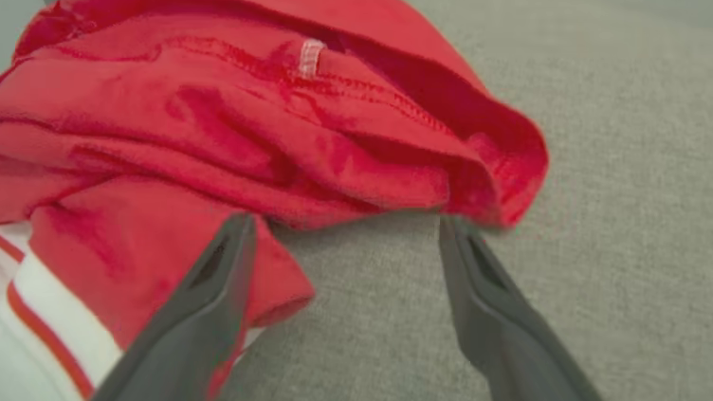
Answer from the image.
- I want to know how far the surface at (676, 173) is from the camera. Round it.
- 18 centimeters, roughly.
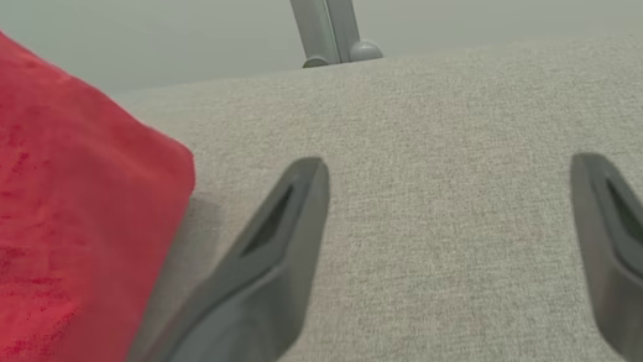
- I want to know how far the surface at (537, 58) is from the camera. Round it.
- 38 centimeters, roughly.
